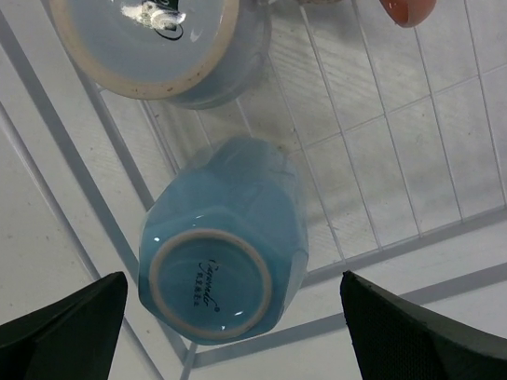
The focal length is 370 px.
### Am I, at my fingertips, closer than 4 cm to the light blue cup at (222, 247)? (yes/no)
yes

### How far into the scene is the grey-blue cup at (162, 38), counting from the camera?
12.9 cm

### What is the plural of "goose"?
geese

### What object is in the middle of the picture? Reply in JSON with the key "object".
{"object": "upside-down blue cup"}

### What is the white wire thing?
a rack

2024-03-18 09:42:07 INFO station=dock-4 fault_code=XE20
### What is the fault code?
XE20

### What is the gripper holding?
nothing

